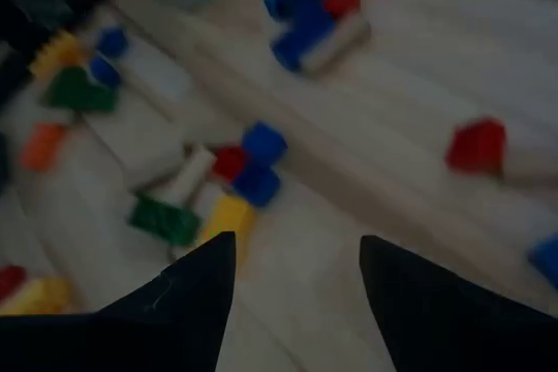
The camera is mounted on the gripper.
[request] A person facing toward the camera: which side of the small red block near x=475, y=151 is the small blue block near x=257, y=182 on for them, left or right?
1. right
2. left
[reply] 1
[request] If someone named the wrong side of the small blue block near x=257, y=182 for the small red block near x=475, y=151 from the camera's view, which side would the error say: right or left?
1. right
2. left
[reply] 2
